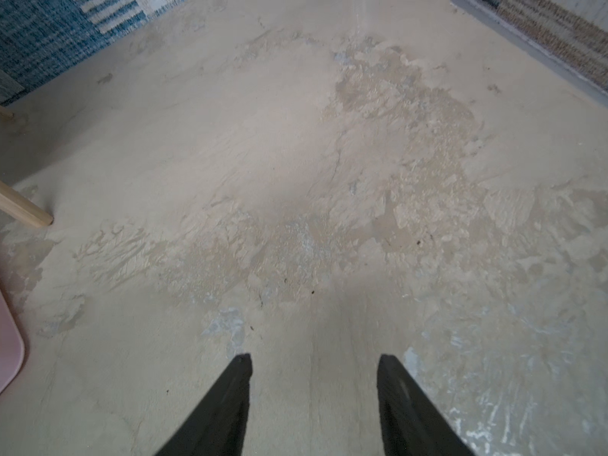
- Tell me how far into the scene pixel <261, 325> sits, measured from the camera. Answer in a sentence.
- Along the camera's viewing axis, pixel <261, 325> is 18 cm out.
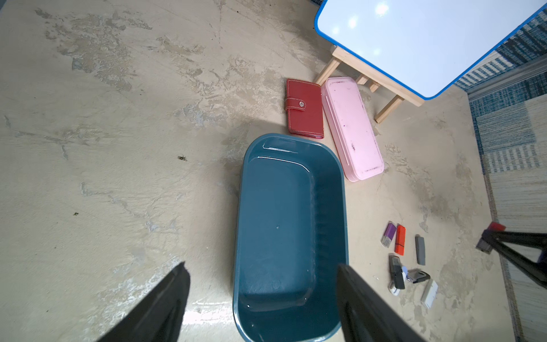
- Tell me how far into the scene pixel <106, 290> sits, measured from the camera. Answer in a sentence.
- Along the camera's viewing axis, pixel <106, 290> is 22 cm out.
